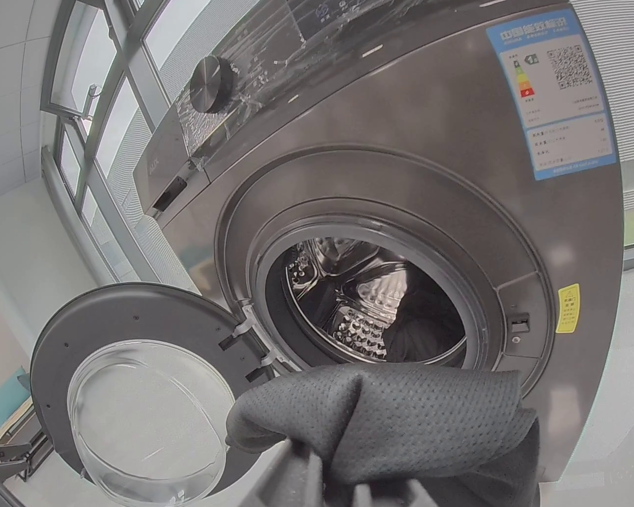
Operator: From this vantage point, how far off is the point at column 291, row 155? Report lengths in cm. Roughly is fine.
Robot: Maybe 24cm.
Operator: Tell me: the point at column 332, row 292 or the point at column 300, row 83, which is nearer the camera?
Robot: the point at column 300, row 83
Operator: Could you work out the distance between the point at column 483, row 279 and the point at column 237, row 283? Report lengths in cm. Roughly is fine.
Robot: My estimate is 34cm.
